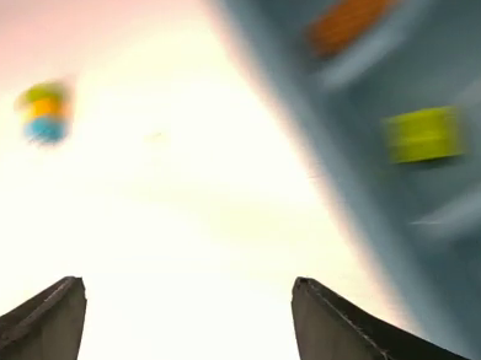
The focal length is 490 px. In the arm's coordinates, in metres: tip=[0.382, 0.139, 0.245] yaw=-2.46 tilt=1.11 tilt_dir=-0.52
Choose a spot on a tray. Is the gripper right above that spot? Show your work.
Tray: pixel (476, 234)
Spot straight below the gripper: (394, 282)
Error right in the image ≈ 0.058 m
Error up in the image ≈ 0.027 m
Image right, in the arm's axes = (cos(yaw), sin(yaw)) = (cos(-2.46), sin(-2.46)) = (-0.777, -0.630)
Image up, in the arm's axes = (-sin(yaw), cos(yaw)) = (0.630, -0.777)
Move = error right × image right + error up × image up = 0.058 × (-0.777, -0.630) + 0.027 × (0.630, -0.777) = (-0.028, -0.058) m
Target = tip + move = (0.382, 0.139) + (-0.028, -0.058) = (0.354, 0.081) m
Length of the move = √((-0.028)² + (-0.058)²) = 0.064 m
Lined up (within 0.02 m)? 0.064 ≥ 0.02, so no
